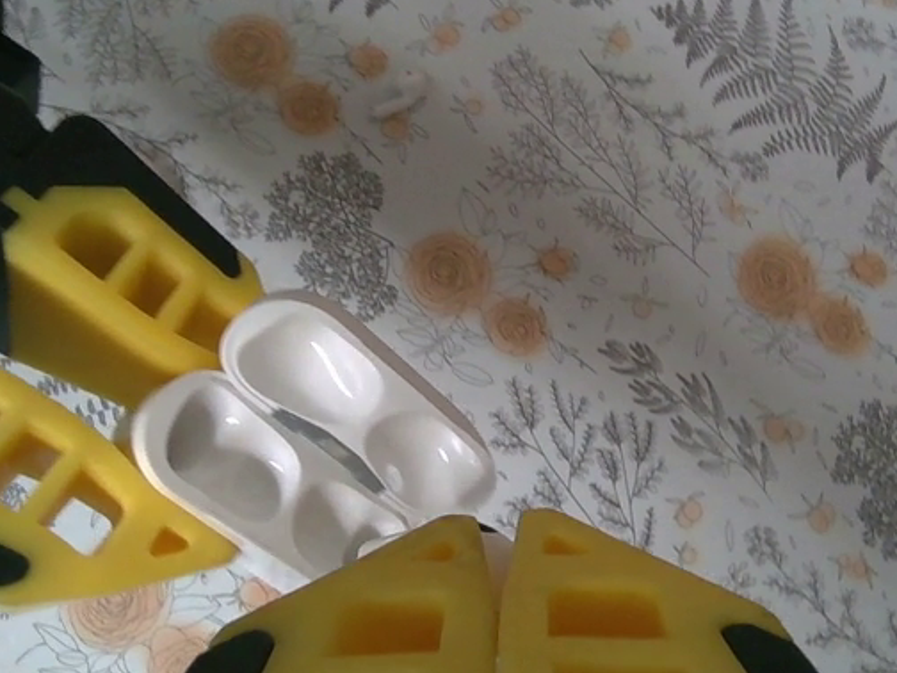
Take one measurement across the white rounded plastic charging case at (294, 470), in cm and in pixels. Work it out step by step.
Physical size ~ 4.1 cm
Endpoints: (228, 537), (403, 362)
Size in pixels = sqrt((403 - 228)**2 + (537 - 362)**2) = 247 px
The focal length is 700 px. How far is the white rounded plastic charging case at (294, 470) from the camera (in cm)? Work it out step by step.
Depth = focal length * physical size / size in pixels = 700 * 4.1 / 247 = 11.6 cm
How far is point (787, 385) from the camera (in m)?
0.352
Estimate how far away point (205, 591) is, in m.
0.287
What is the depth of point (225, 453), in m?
0.119
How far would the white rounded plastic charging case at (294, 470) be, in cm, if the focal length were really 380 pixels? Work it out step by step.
Depth = focal length * physical size / size in pixels = 380 * 4.1 / 247 = 6.3 cm
